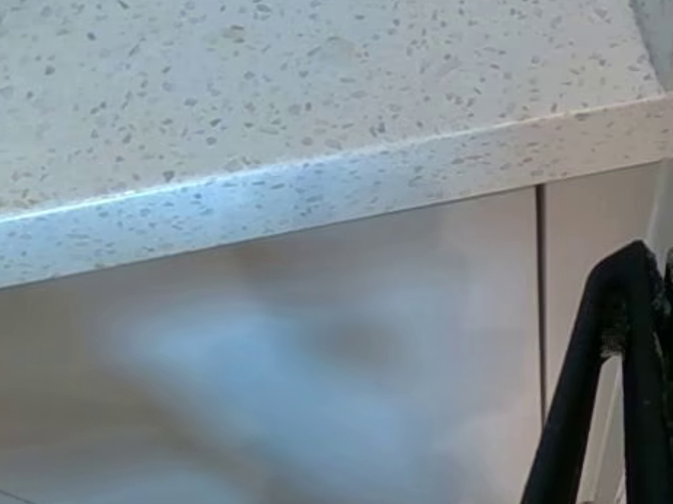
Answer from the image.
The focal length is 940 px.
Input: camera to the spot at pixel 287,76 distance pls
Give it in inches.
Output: 12
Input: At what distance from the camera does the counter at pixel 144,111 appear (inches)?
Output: 12
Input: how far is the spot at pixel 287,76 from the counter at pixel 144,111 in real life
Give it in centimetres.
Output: 4
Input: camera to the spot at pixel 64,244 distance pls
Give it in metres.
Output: 0.32
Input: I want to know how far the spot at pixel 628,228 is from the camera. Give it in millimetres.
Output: 383
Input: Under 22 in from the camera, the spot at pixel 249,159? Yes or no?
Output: Yes.
